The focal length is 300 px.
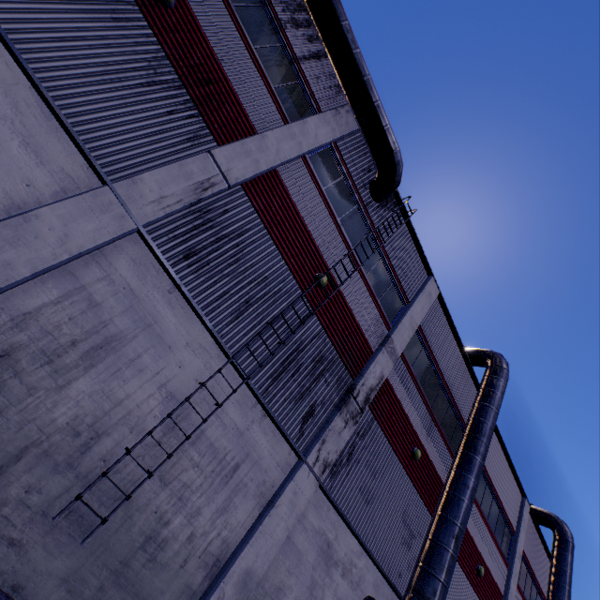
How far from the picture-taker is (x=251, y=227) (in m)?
8.13

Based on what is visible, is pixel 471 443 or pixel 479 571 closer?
pixel 471 443

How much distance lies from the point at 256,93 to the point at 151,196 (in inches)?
192

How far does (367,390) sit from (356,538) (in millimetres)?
4403

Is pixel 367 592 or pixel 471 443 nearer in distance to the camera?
pixel 367 592

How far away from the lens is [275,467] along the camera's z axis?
7.79 meters

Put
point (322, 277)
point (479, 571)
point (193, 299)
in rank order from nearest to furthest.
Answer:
point (193, 299), point (322, 277), point (479, 571)

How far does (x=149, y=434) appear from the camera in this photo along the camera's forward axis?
5773 mm

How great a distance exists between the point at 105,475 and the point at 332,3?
13645 mm

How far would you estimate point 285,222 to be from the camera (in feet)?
29.2

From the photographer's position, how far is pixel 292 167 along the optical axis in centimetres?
932

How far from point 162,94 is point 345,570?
541 inches

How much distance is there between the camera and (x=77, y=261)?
220 inches

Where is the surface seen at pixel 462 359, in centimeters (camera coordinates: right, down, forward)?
(837, 306, 1545)

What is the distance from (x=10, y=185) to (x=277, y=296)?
18.8ft

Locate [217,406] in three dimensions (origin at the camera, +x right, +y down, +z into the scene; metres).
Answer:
(-1.84, 2.38, 6.72)

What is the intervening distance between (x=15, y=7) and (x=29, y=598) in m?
10.1

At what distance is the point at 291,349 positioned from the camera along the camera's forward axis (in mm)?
8531

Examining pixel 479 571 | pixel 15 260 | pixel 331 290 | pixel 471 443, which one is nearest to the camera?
pixel 15 260

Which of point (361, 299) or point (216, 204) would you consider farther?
point (361, 299)

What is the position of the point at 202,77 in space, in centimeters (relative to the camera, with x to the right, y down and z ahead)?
(-249, -571, 769)

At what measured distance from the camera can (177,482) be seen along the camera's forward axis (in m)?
6.28

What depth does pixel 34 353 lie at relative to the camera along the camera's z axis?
16.7 feet
